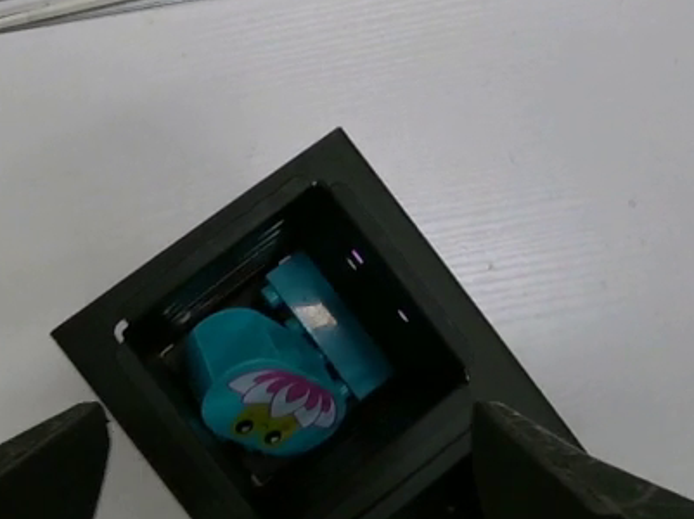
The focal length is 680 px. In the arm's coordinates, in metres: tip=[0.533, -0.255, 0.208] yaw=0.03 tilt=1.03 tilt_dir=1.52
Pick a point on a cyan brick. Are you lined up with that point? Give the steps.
Cyan brick: pixel (315, 308)
Spot straight below the gripper: (260, 425)
Offset right in the image ~ 0.022 m
Offset up in the image ~ 0.045 m
Image right, in the arm's axes = (cos(yaw), sin(yaw)) = (cos(0.03), sin(0.03)) = (1.000, 0.030)
Image up, in the arm's axes = (-sin(yaw), cos(yaw)) = (-0.030, 1.000)
Move = offset right * image right + offset up * image up = 0.022 * (1.000, 0.030) + 0.045 * (-0.030, 1.000) = (0.021, 0.046) m
Goal = tip + move = (0.533, -0.255) + (0.021, 0.046) = (0.554, -0.209) m
Distance to move = sqrt(0.021**2 + 0.046**2) = 0.051 m
Lined up (within 0.02 m)? 0.051 >= 0.02, so no
